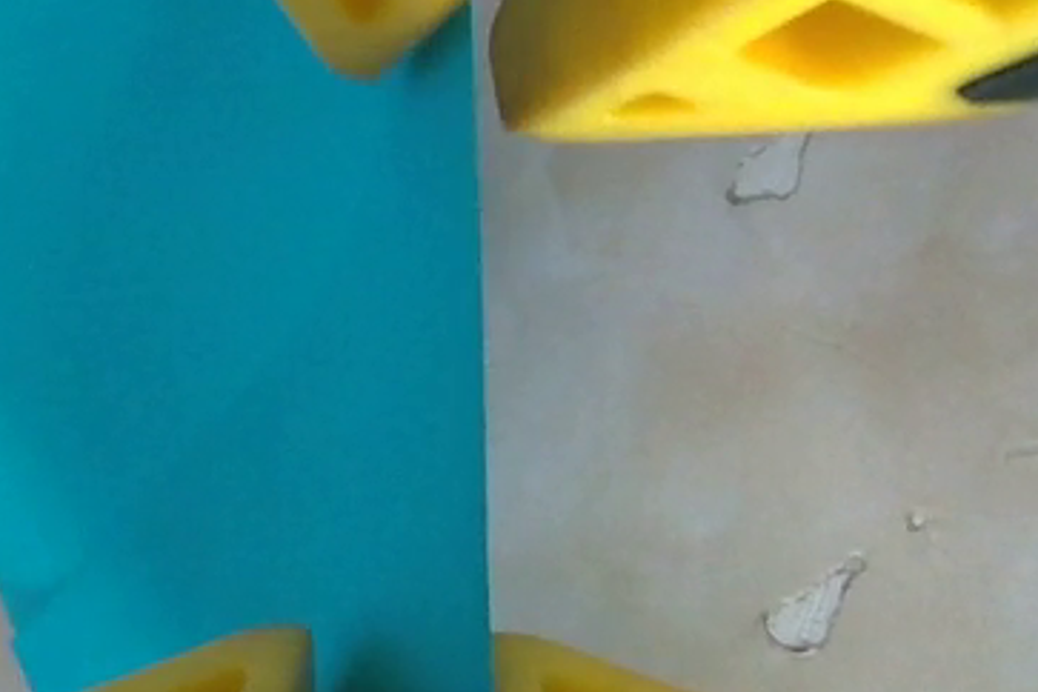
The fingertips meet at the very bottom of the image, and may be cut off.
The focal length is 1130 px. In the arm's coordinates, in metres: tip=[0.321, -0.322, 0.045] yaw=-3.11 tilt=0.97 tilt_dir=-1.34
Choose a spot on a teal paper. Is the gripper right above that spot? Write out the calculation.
Teal paper: pixel (195, 496)
Where the gripper would land: (394, 689)
Gap right in the image ≈ -0.028 m
Gap up in the image ≈ 0.023 m
Image right, in the arm's axes = (cos(yaw), sin(yaw)) = (cos(-3.11), sin(-3.11)) = (-1.000, -0.032)
Image up, in the arm's axes = (-sin(yaw), cos(yaw)) = (0.032, -1.000)
Move = gap right × image right + gap up × image up = -0.028 × (-1.000, -0.032) + 0.023 × (0.032, -1.000) = (0.029, -0.022) m
New position = tip + move = (0.321, -0.322) + (0.029, -0.022) = (0.350, -0.344) m
Length of the move = √(0.029² + (-0.022)²) = 0.036 m
Lined up (within 0.02 m)? 0.036 ≥ 0.02, so no
